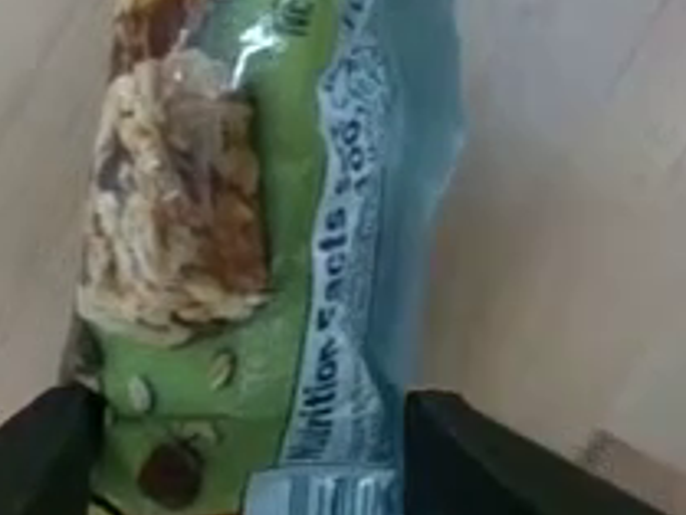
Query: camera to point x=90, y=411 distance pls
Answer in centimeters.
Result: 9.7
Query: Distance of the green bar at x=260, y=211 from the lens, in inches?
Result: 3.5
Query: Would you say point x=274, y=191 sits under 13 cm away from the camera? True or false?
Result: True
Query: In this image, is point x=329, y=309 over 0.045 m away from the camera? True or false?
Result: True
